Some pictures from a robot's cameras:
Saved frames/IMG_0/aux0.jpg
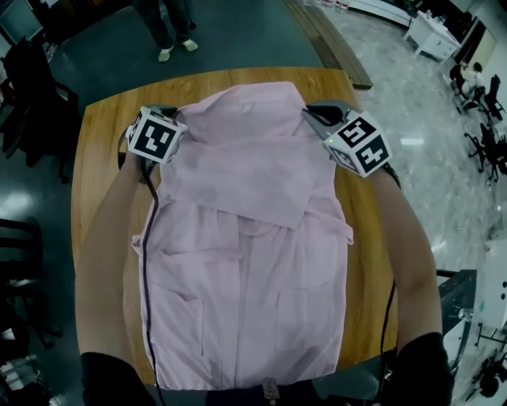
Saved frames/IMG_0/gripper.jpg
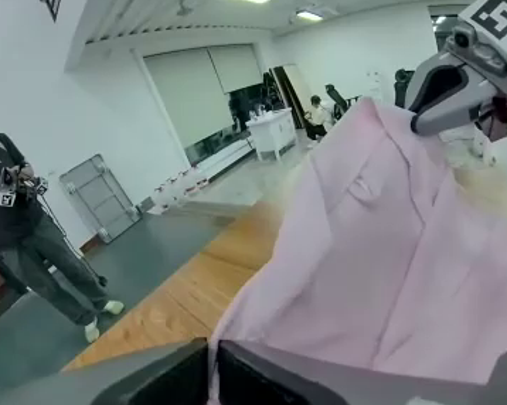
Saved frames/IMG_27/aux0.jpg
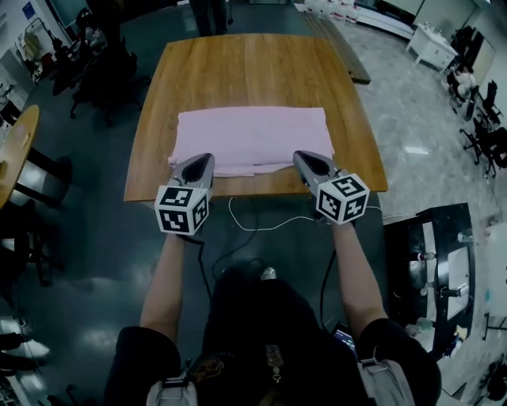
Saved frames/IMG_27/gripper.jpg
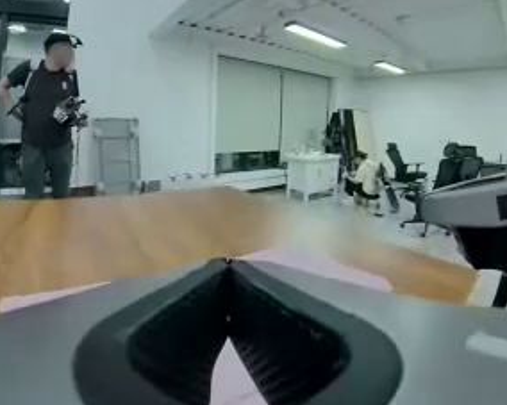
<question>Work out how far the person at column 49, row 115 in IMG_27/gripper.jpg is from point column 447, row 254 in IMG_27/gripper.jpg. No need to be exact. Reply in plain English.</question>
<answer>The estimated distance from point column 447, row 254 in IMG_27/gripper.jpg to the person at column 49, row 115 in IMG_27/gripper.jpg is 4.1 m.</answer>
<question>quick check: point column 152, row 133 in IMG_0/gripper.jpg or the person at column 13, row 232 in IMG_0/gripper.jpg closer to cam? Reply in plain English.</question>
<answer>Weighing point column 152, row 133 in IMG_0/gripper.jpg against the person at column 13, row 232 in IMG_0/gripper.jpg for camera distance, the nearer is the person at column 13, row 232 in IMG_0/gripper.jpg.</answer>
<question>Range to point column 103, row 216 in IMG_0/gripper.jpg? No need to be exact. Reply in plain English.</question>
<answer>Along the camera's viewing axis, point column 103, row 216 in IMG_0/gripper.jpg is 2.4 m out.</answer>
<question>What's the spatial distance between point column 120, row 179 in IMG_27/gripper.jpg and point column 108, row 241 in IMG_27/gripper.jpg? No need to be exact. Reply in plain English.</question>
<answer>The distance separating point column 120, row 179 in IMG_27/gripper.jpg and point column 108, row 241 in IMG_27/gripper.jpg is roughly 3.2 m.</answer>
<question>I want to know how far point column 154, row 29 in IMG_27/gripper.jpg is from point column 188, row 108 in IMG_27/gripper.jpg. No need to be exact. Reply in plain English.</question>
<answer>Measured in 3D, the distance from point column 154, row 29 in IMG_27/gripper.jpg to point column 188, row 108 in IMG_27/gripper.jpg is 1.3 m.</answer>
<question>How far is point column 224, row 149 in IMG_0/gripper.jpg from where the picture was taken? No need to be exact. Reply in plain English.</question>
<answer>Seen from the camera, point column 224, row 149 in IMG_0/gripper.jpg lies at a depth of 4.5 m.</answer>
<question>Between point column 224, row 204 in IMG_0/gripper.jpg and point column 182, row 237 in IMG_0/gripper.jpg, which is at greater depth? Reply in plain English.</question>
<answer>Seen from the camera, of point column 224, row 204 in IMG_0/gripper.jpg and point column 182, row 237 in IMG_0/gripper.jpg the further one is point column 224, row 204 in IMG_0/gripper.jpg.</answer>
